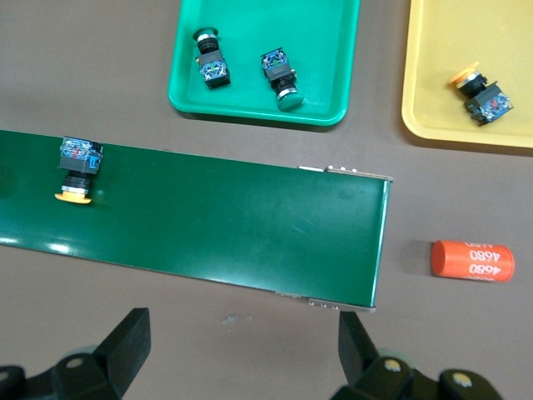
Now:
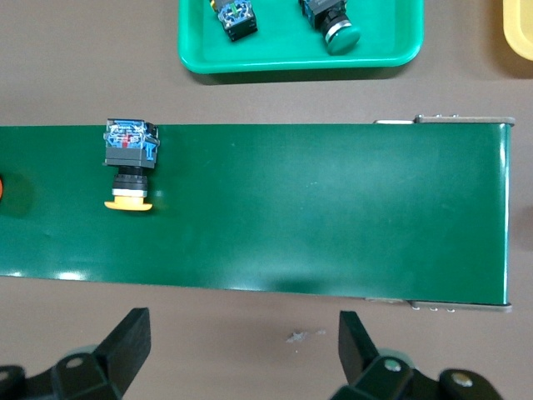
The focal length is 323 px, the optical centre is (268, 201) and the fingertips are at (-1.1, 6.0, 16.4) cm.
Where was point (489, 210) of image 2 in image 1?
[368, 240]
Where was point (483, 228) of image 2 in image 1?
[362, 252]
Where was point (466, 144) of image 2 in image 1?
[358, 191]
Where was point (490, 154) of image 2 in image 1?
[374, 200]
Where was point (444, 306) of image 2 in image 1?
[331, 304]
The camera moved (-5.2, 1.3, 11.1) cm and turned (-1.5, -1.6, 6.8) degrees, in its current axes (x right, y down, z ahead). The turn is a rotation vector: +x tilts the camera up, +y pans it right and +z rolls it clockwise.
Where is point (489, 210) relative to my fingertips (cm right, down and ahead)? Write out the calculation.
Same point in image 1: (368, 240)
Lens distortion: small
Without the rotation = (368, 240) rotated by (1.5, 1.6, -6.8) degrees = (381, 219)
Parallax in x = 381 − 489 = -108 px
Pixels from centre = 381 − 268 = 113 px
Depth = (focal length × move right − pixels from centre × move ahead) / parallax = (323 × (-5.2) − 113 × 11.1) / (-108) = (-1679.6 − 1254.3) / (-108) = -2933.9 / (-108) = 27.2 cm
Right of the camera ≈ 18.8 cm
Down from the camera ≈ 0.8 cm
From the fingertips = (right, down, depth) − fingertips = (18.8, 0.8, 27.2) − (-1.1, 6.0, 16.4) = (19.9, -5.2, 10.8) cm
Is that point where the fingertips would close? no
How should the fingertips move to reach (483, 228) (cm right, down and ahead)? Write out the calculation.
Same point in image 1: (362, 252)
Lens distortion: small
Without the rotation = (362, 252) rotated by (1.5, 1.6, -6.8) degrees = (376, 232)
Parallax in x = 376 − 483 = -107 px
Pixels from centre = 376 − 268 = 108 px
Depth = (focal length × move right − pixels from centre × move ahead) / parallax = (323 × (-5.2) − 108 × 11.1) / (-107) = (-1679.6 − 1198.8) / (-107) = -2878.4 / (-107) = 26.9 cm
Right of the camera ≈ 18.1 cm
Down from the camera ≈ 2.3 cm
From the fingertips = (right, down, depth) − fingertips = (18.1, 2.3, 26.9) − (-1.1, 6.0, 16.4) = (19.2, -3.7, 10.5) cm
Is that point where the fingertips would close? no
